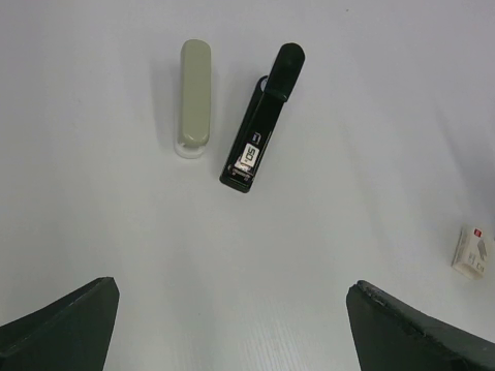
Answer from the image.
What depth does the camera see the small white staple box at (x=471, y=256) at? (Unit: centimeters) 43.6 cm
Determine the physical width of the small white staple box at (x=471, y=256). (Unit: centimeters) 3.4 cm
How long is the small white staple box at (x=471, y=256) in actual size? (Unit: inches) 2.3 in
